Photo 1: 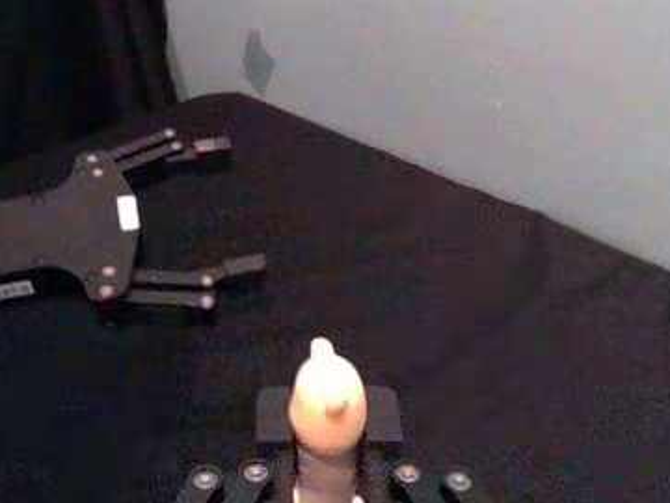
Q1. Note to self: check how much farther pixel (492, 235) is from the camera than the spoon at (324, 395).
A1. roughly 37.1 cm

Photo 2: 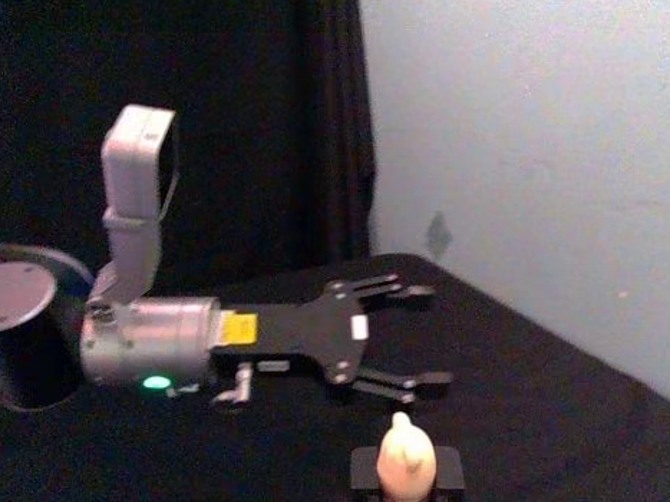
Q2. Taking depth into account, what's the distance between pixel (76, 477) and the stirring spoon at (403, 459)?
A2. roughly 38.4 cm

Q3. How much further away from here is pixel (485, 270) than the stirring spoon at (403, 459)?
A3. roughly 58.7 cm

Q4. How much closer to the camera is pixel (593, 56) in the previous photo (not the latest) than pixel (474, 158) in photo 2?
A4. 26.4 cm

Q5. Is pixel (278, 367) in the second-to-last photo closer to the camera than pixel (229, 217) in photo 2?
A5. yes

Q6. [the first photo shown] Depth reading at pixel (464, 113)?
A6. roughly 55.4 cm

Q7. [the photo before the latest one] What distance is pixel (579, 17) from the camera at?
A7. roughly 43.6 cm

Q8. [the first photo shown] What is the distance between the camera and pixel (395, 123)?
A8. roughly 63.0 cm

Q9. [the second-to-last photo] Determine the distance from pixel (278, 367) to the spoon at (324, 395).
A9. roughly 29.1 cm

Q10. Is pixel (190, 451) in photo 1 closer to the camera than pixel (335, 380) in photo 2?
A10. no

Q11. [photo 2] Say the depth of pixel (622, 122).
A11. roughly 48.6 cm

